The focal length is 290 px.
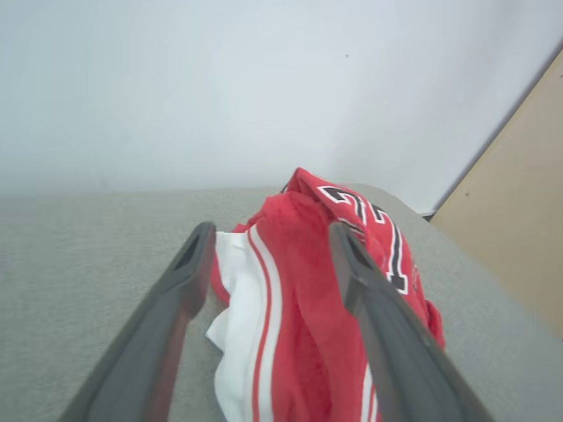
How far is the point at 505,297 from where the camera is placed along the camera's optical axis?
475 millimetres

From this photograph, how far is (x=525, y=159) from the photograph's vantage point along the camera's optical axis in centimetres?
93.2

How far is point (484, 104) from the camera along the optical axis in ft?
3.202

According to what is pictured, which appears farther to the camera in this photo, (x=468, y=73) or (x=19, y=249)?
(x=468, y=73)

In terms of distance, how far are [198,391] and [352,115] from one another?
2.145 ft

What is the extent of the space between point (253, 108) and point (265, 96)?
31mm

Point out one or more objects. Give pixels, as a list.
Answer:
- garment [291,305]

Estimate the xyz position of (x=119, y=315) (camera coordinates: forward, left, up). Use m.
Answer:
(0.194, 0.116, -0.076)

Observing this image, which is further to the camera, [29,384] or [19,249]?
[19,249]

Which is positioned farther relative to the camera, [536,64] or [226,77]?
[536,64]

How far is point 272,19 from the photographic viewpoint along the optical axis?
0.467 m

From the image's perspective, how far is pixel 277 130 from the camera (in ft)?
1.967

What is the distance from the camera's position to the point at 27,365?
147 mm

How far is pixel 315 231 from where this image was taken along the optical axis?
0.173m

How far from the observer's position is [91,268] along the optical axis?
8.49 inches

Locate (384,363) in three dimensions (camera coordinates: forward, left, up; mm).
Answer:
(64, -23, -35)

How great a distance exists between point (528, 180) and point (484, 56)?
0.409 m

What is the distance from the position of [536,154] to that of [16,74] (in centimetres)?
124.5
